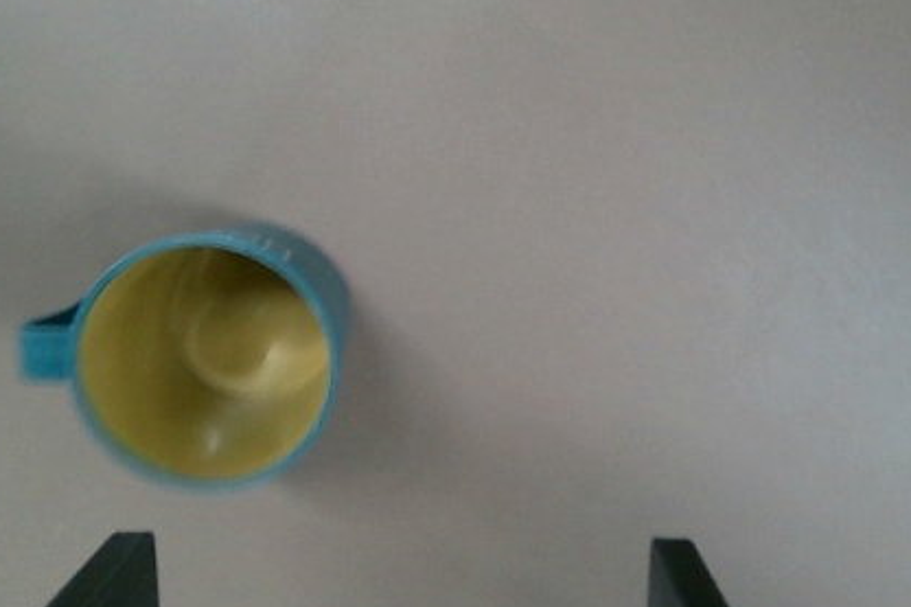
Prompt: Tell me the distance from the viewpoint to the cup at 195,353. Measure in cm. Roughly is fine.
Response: The depth is 35 centimetres.

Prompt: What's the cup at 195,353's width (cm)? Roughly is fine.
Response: Just about 11 centimetres.

